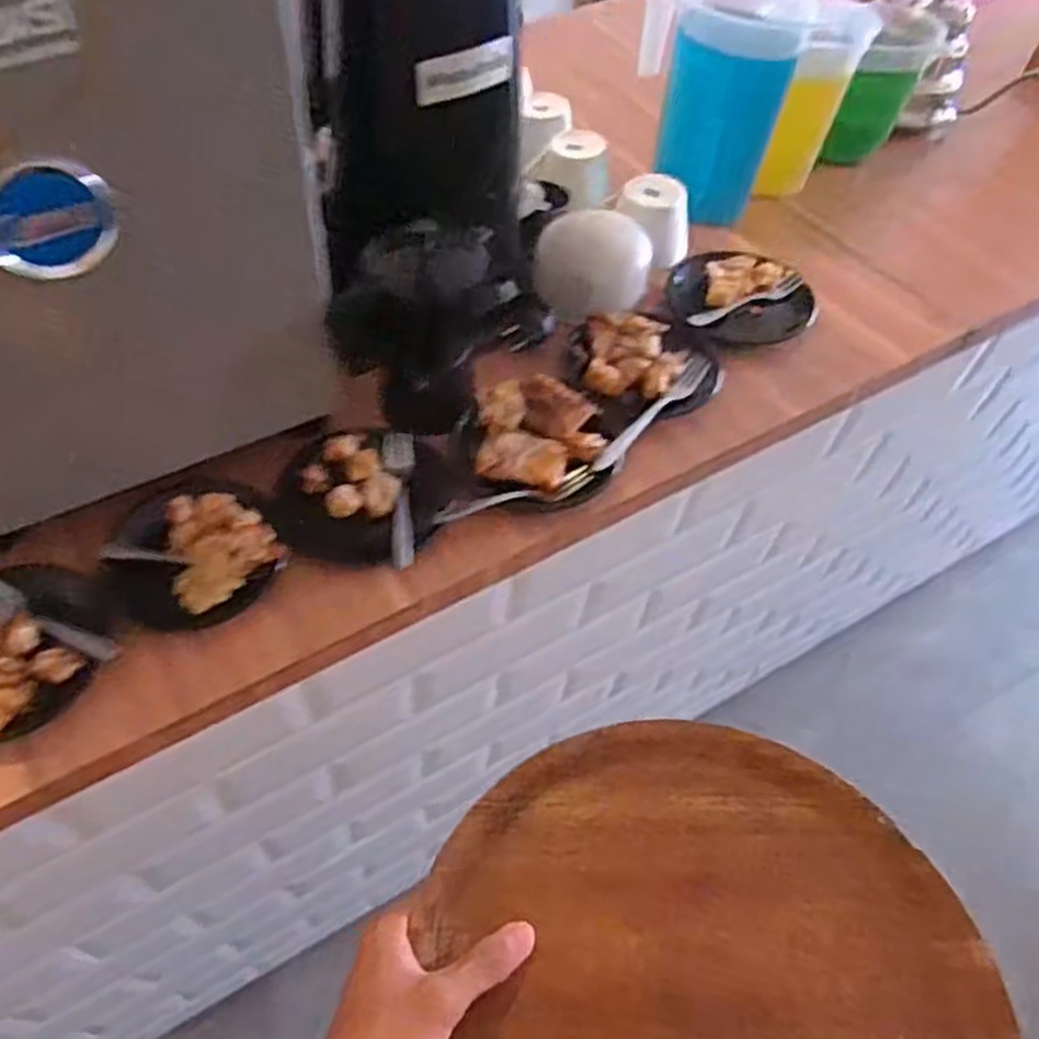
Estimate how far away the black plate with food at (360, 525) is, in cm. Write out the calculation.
Opposite edges: (273, 498), (453, 498)
True size: about 15.2 cm
Size in the image = 453 - 273 = 180 px
Focal length: about 800 px
Distance from the camera = focal length * true size / size in the image = 800 * 15.2 / 180 = 67.6 cm
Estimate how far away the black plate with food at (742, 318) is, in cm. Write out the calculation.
Opposite edges: (664, 299), (815, 299)
True size: about 15.1 cm
Size in the image = 815 - 664 = 151 px
Distance from the camera = focal length * true size / size in the image = 800 * 15.1 / 151 = 80.0 cm
